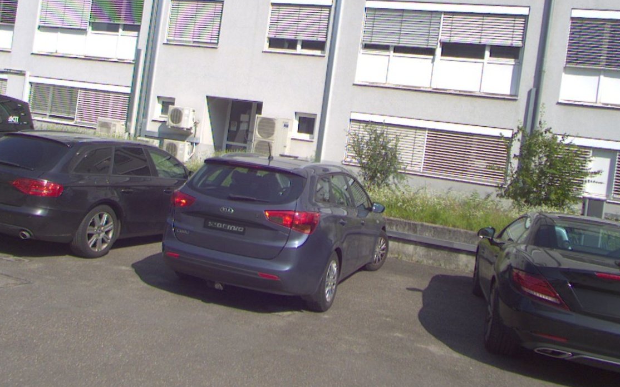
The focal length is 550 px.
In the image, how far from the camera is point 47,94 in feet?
60.5

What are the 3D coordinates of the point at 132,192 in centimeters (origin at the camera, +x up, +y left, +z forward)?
(2, 230, 700)

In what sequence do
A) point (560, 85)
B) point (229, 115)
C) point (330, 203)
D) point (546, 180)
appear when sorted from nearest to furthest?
point (330, 203) < point (546, 180) < point (560, 85) < point (229, 115)

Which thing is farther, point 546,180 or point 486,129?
point 486,129

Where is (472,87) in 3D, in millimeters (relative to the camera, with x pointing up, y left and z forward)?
(2728, -4305, 14707)

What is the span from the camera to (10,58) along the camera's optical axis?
18758 mm

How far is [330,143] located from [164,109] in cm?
567

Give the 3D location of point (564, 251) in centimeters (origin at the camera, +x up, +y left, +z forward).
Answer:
(-48, -221, 496)

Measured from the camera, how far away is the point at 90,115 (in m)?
17.9

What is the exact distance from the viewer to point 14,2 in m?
23.1

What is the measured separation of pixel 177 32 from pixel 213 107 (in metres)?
2.56

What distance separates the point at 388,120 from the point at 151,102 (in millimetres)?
7530

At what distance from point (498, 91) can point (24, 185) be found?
12.1 m

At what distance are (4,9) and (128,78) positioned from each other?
248 inches

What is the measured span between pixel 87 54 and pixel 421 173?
11725 millimetres

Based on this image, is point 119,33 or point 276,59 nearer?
point 276,59

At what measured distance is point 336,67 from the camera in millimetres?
15515

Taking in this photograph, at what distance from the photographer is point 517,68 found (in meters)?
14.4

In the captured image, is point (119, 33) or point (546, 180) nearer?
point (546, 180)

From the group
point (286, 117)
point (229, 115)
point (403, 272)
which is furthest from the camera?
point (229, 115)

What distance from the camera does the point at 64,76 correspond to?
59.5 feet

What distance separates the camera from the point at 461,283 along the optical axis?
827 cm

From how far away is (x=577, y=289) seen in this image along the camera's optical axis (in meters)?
4.48
